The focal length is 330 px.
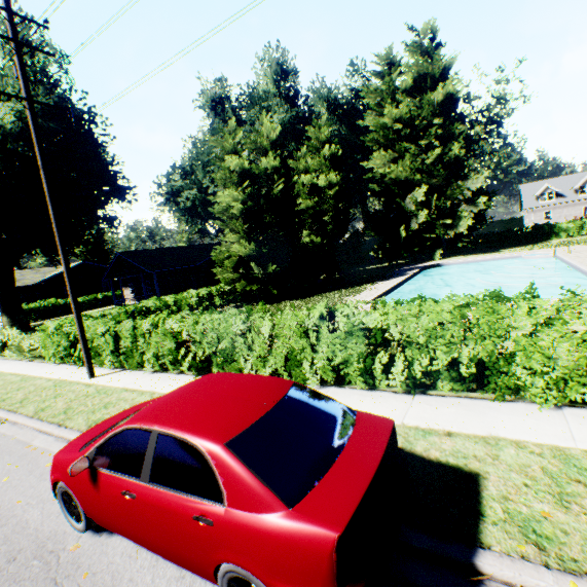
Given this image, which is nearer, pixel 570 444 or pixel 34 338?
pixel 570 444

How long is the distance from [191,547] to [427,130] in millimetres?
41203

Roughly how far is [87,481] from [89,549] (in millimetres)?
918

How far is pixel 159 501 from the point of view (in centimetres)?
323

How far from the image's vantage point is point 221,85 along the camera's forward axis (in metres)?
43.4

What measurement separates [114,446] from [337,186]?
104 feet

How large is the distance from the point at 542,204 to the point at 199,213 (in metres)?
53.8

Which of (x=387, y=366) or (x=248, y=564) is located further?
(x=387, y=366)

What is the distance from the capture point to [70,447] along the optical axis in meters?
4.60

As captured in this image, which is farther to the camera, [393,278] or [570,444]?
[393,278]

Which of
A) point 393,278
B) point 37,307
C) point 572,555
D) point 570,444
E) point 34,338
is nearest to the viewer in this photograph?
point 572,555

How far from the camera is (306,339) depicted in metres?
7.52

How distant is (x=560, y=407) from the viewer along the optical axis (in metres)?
5.12

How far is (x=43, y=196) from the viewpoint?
84.8ft

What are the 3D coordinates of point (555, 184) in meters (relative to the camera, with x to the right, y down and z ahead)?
(44.00, -18.33, 53.79)

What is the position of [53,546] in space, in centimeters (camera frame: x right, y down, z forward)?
(-299, 316, 427)

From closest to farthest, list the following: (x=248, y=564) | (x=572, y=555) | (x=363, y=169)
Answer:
(x=248, y=564) → (x=572, y=555) → (x=363, y=169)

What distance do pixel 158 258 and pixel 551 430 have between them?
3112cm

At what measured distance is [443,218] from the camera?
34200mm

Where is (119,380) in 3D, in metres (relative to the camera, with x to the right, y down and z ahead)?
(-5.38, 2.70, 10.40)

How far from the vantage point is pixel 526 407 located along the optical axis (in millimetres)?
5284

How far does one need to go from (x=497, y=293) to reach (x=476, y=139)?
3539 cm

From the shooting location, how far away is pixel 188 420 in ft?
11.2
